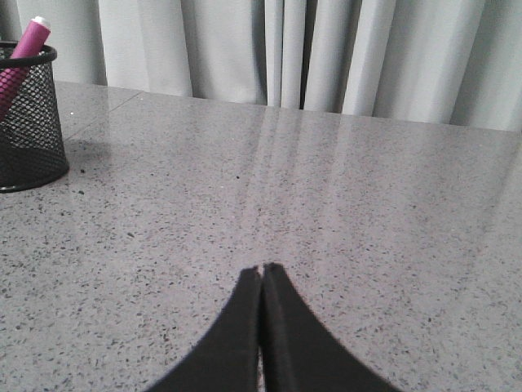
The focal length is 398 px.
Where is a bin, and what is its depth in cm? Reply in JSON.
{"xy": [29, 122], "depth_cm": 29.8}
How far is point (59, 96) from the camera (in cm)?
54.8
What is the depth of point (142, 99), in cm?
57.2
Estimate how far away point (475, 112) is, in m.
0.621
